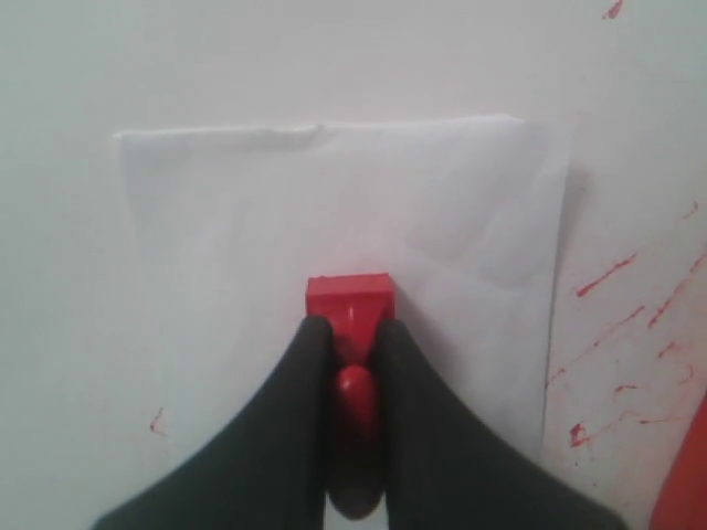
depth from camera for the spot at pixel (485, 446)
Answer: I'd estimate 7.3 centimetres.
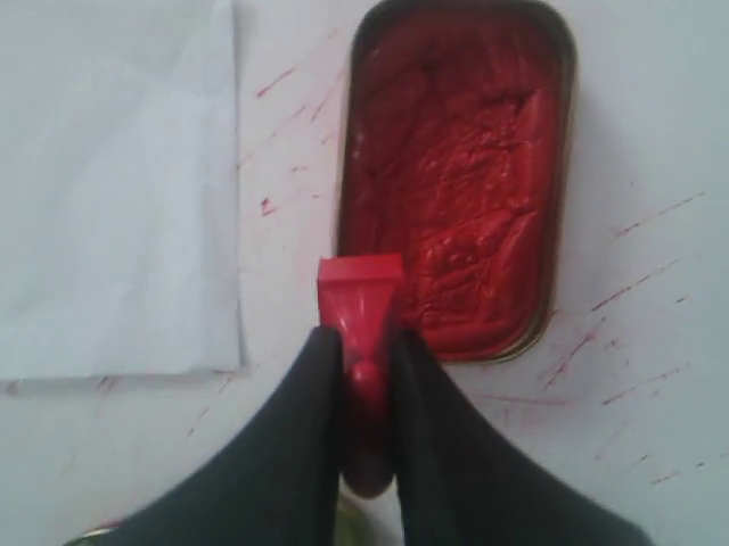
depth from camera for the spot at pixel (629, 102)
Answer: I'd estimate 22.1 centimetres.
